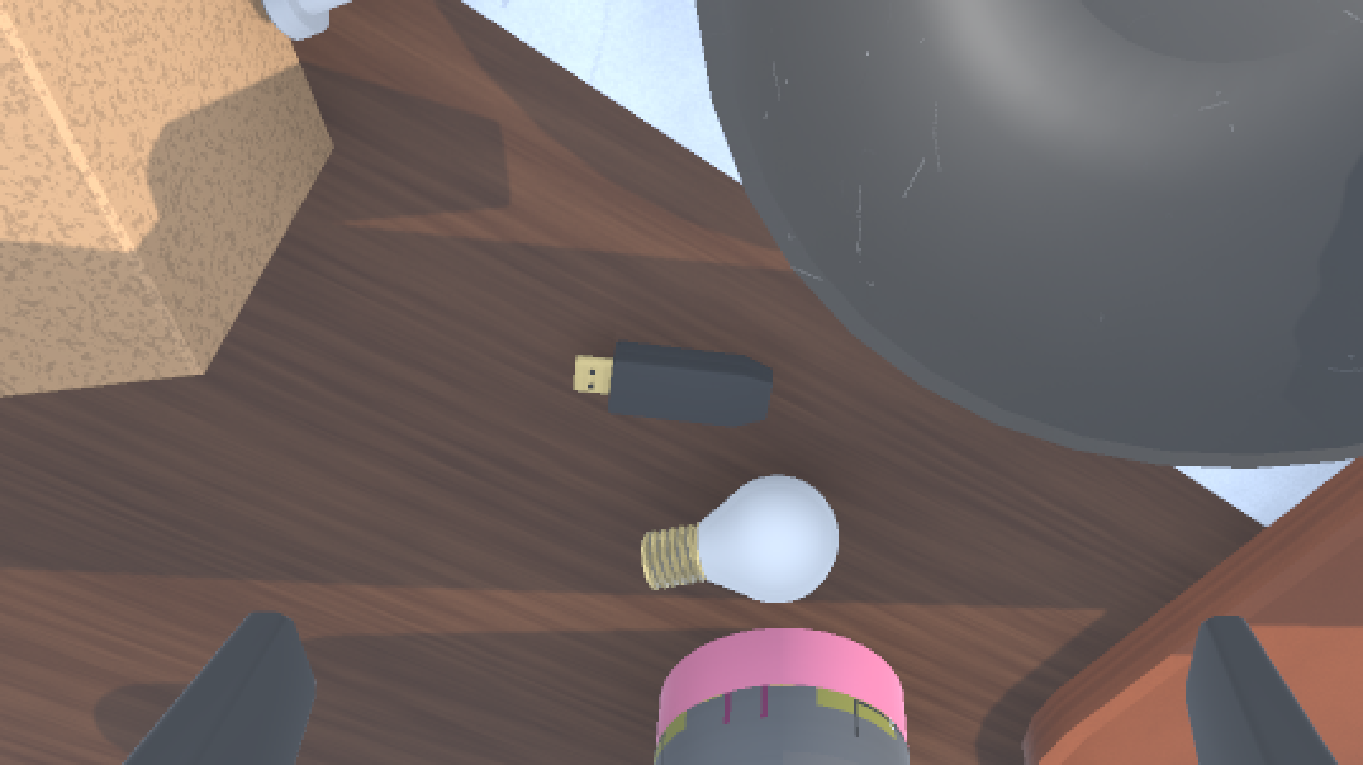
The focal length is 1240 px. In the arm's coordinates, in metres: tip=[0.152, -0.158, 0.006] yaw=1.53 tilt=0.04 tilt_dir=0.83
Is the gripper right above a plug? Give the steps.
Plug: pixel (677, 383)
Spot straight below the gripper: (758, 218)
Error right in the image ≈ -0.017 m
Error up in the image ≈ -0.033 m
Image right, in the arm's axes = (cos(yaw), sin(yaw)) = (cos(1.53), sin(1.53)) = (0.041, 0.999)
Image up, in the arm's axes = (-sin(yaw), cos(yaw)) = (-0.999, 0.041)
Move = error right × image right + error up × image up = -0.017 × (0.041, 0.999) + (-0.033) × (-0.999, 0.041) = (0.032, -0.018) m
Goal = tip + move = (0.152, -0.158) + (0.032, -0.018) = (0.184, -0.176) m
Distance to move = √(0.032² + (-0.018)²) = 0.037 m
Lined up (within 0.02 m)? 0.037 ≥ 0.02, so no
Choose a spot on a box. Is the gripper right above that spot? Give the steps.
Box: pixel (125, 44)
Spot straight below the gripper: (758, 218)
Error right in the image ≈ -0.076 m
Error up in the image ≈ 0.057 m
Image right, in the arm's axes = (cos(yaw), sin(yaw)) = (cos(1.53), sin(1.53)) = (0.041, 0.999)
Image up, in the arm's axes = (-sin(yaw), cos(yaw)) = (-0.999, 0.041)
Move = error right × image right + error up × image up = -0.076 × (0.041, 0.999) + 0.057 × (-0.999, 0.041) = (-0.060, -0.074) m
Goal = tip + move = (0.152, -0.158) + (-0.060, -0.074) = (0.092, -0.232) m
Distance to move = √((-0.060)² + (-0.074)²) = 0.095 m
Lined up (within 0.02 m)? 0.095 ≥ 0.02, so no
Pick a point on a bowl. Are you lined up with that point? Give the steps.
Bowl: pixel (1184, 8)
Spot straight below the gripper: (758, 218)
Error right in the image ≈ 0.068 m
Error up in the image ≈ 0.042 m
Image right, in the arm's axes = (cos(yaw), sin(yaw)) = (cos(1.53), sin(1.53)) = (0.041, 0.999)
Image up, in the arm's axes = (-sin(yaw), cos(yaw)) = (-0.999, 0.041)
Move = error right × image right + error up × image up = 0.068 × (0.041, 0.999) + 0.042 × (-0.999, 0.041) = (-0.039, 0.070) m
Goal = tip + move = (0.152, -0.158) + (-0.039, 0.070) = (0.113, -0.088) m
Distance to move = √((-0.039)² + 0.070²) = 0.080 m
Lined up (within 0.02 m)? 0.080 ≥ 0.02, so no
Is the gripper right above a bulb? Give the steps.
Bulb: pixel (751, 543)
Spot straight below the gripper: (758, 218)
Error right in the image ≈ -0.003 m
Error up in the image ≈ -0.062 m
Image right, in the arm's axes = (cos(yaw), sin(yaw)) = (cos(1.53), sin(1.53)) = (0.041, 0.999)
Image up, in the arm's axes = (-sin(yaw), cos(yaw)) = (-0.999, 0.041)
Move = error right × image right + error up × image up = -0.003 × (0.041, 0.999) + (-0.062) × (-0.999, 0.041) = (0.062, -0.006) m
Goal = tip + move = (0.152, -0.158) + (0.062, -0.006) = (0.214, -0.164) m
Distance to move = √(0.062² + (-0.006)²) = 0.062 m
Lined up (within 0.02 m)? 0.062 ≥ 0.02, so no
